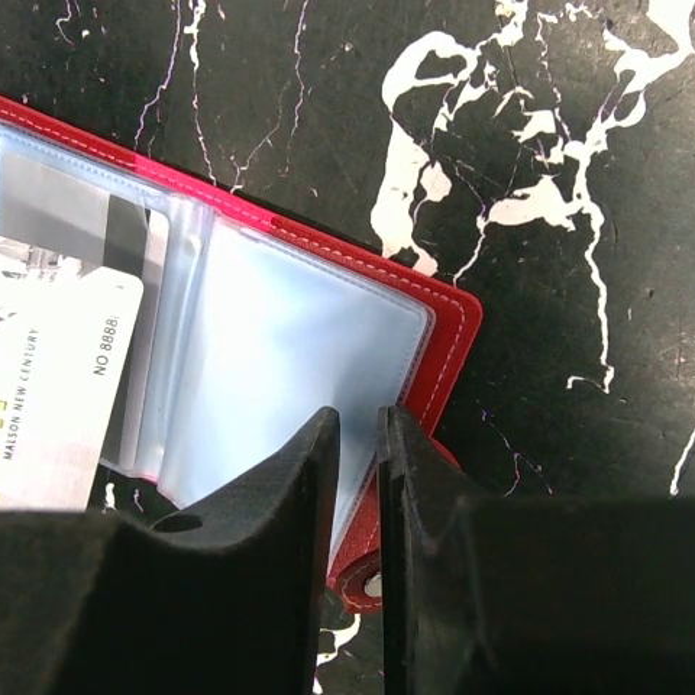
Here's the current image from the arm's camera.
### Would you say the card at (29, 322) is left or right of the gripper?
Left, no doubt.

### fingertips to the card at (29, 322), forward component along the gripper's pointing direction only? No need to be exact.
1 cm.

